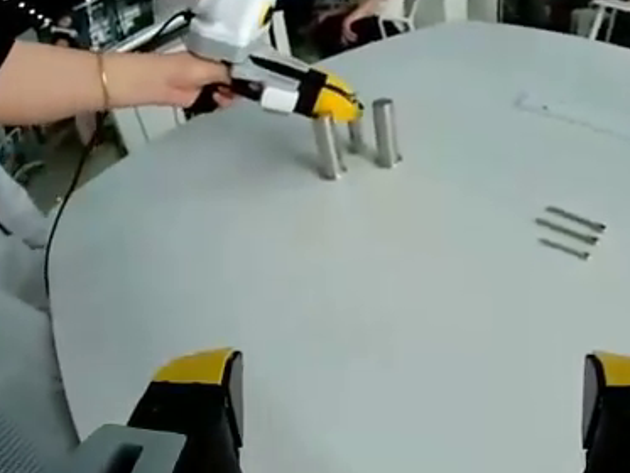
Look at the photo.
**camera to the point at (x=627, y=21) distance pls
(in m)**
2.111 m, roughly.

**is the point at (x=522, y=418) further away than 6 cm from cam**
yes

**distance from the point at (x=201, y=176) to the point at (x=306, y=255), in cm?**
Looks like 20.1 cm.

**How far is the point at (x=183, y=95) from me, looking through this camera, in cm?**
Maybe 31.2 cm.

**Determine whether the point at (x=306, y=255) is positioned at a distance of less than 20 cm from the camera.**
no

